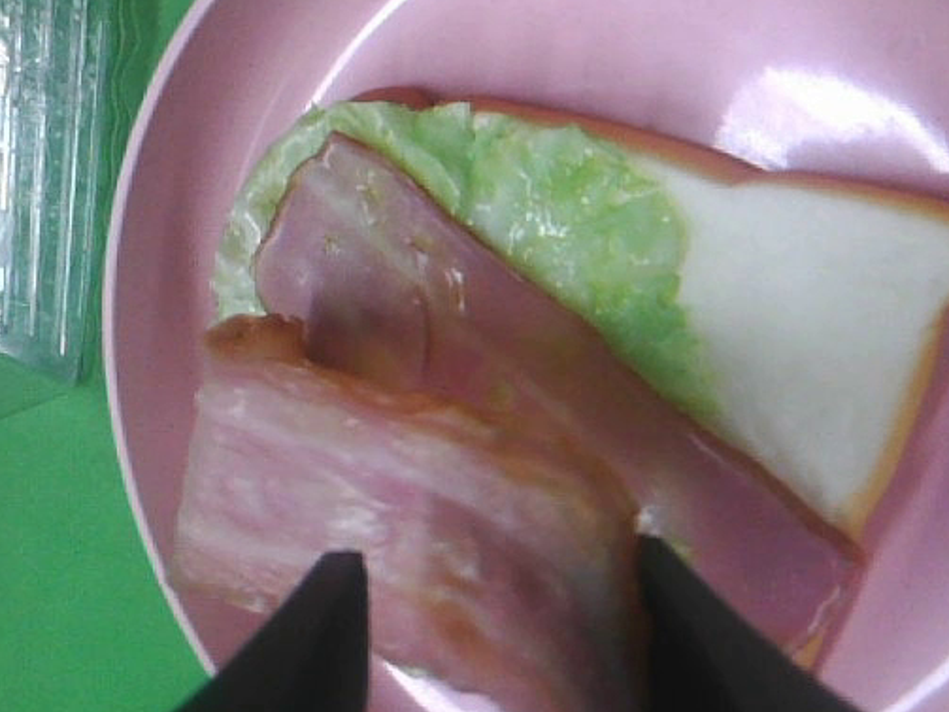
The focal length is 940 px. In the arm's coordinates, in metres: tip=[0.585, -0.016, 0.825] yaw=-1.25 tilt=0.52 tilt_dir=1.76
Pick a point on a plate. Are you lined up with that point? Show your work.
Plate: at (904, 67)
Spot straight below the gripper: (477, 614)
Offset right in the image ≈ 0.034 m
Offset up in the image ≈ 0.068 m
Image right, in the arm's axes = (cos(yaw), sin(yaw)) = (cos(-1.25), sin(-1.25)) = (0.315, -0.949)
Image up, in the arm's axes = (-sin(yaw), cos(yaw)) = (0.949, 0.315)
Move = offset right × image right + offset up × image up = 0.034 × (0.315, -0.949) + 0.068 × (0.949, 0.315) = (0.075, -0.011) m
Target = tip + move = (0.585, -0.016) + (0.075, -0.011) = (0.660, -0.027) m
Distance to move = √(0.075² + (-0.011)²) = 0.076 m
Lined up (within 0.02 m)? 0.076 ≥ 0.02, so no
